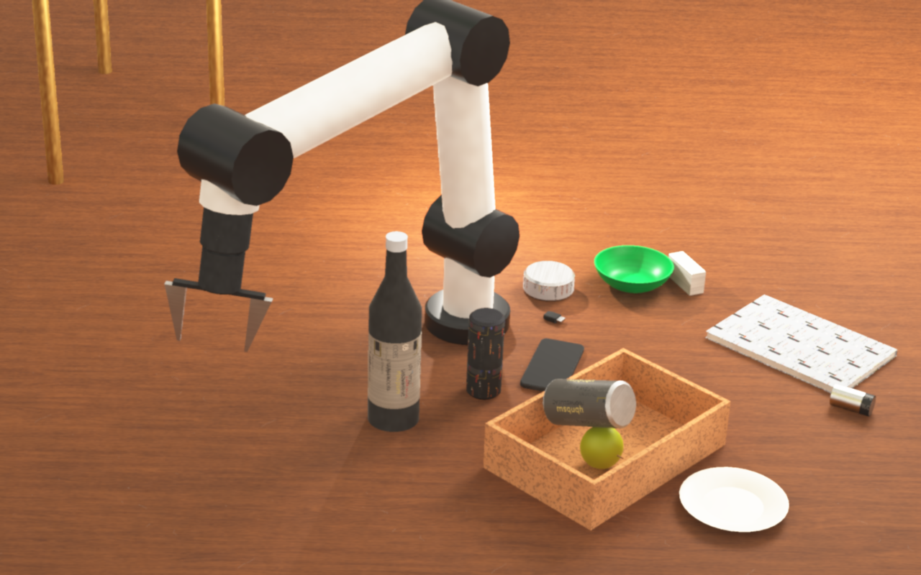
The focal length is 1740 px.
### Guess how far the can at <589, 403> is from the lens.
2.41 metres

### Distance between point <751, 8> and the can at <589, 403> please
2.01 metres

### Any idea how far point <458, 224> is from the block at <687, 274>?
0.45 metres

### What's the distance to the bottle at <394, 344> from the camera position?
2.46 metres

